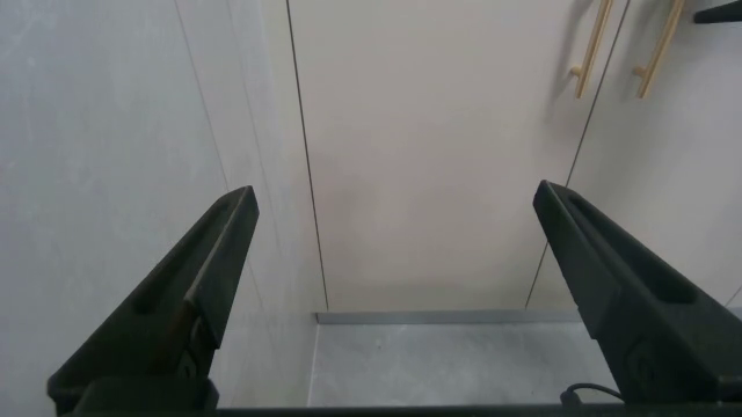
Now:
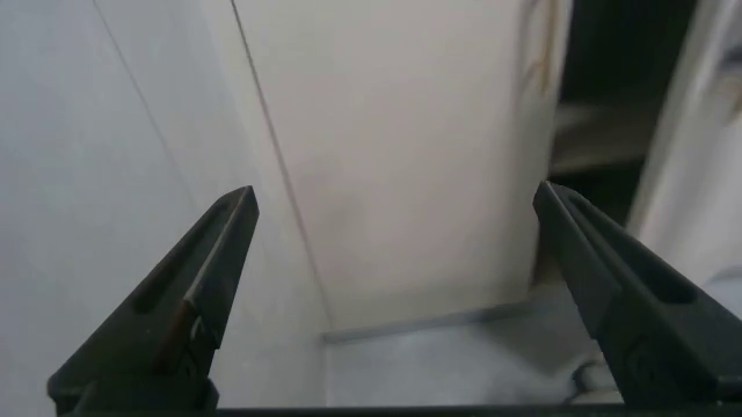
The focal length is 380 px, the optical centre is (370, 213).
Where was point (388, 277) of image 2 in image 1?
[391, 266]
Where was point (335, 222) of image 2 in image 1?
[346, 204]
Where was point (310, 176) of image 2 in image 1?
[327, 153]
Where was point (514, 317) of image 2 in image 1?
[511, 324]
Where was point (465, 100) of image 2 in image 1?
[498, 95]
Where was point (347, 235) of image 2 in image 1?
[356, 218]
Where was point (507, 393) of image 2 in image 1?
[494, 397]
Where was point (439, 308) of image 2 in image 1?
[437, 304]
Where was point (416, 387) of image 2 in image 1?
[404, 379]
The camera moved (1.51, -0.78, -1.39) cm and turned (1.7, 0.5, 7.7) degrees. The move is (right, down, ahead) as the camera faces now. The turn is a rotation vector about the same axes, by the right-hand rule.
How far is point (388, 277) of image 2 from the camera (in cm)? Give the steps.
In image 1: (391, 266)
Lens distortion: small
Corrected for the turn = (391, 266) rotated by (-1.7, -0.5, -7.7) degrees = (395, 274)
Disparity in x = 395 - 388 = 7 px, too small to triangulate
Depth by eye ≈ 81.6 cm
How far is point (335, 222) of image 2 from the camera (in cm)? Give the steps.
In image 1: (346, 204)
Lens distortion: small
Corrected for the turn = (346, 204) rotated by (-1.7, -0.5, -7.7) degrees = (342, 219)
Disparity in x = 342 - 335 = 7 px, too small to triangulate
Depth by eye ≈ 70.8 cm
